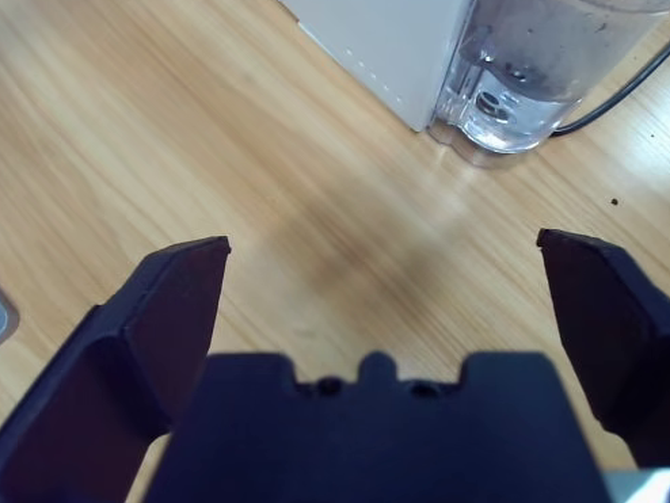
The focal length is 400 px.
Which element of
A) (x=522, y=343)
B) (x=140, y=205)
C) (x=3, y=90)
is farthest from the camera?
(x=3, y=90)

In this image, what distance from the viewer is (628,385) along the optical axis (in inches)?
2.89

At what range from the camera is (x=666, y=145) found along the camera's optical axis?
277mm

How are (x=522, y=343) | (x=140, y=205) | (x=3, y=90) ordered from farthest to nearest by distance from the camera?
(x=3, y=90), (x=140, y=205), (x=522, y=343)

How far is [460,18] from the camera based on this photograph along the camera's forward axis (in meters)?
0.180

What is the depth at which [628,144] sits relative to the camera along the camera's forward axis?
0.912 ft

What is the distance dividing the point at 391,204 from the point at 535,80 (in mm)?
117

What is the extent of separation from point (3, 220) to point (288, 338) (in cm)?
20.2

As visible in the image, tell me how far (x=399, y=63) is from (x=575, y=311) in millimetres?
193

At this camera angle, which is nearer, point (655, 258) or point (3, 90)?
point (655, 258)

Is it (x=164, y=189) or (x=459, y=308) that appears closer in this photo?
(x=459, y=308)

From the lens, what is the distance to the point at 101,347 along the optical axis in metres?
0.075

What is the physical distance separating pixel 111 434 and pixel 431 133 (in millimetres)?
259

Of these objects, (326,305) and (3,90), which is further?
(3,90)

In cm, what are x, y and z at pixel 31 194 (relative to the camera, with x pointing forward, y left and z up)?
(28.5, 19.9, 3.7)

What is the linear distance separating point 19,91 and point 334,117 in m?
0.222

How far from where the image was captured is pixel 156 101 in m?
0.298

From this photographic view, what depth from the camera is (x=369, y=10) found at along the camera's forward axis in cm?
22.6

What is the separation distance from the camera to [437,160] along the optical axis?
0.281 m

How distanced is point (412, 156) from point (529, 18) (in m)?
0.130

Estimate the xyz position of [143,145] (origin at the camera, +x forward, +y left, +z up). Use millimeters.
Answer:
(291, 130, 72)

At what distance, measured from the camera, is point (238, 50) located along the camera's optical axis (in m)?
0.305

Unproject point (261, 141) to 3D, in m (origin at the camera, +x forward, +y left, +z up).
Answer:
(0.288, 0.051, 0.076)
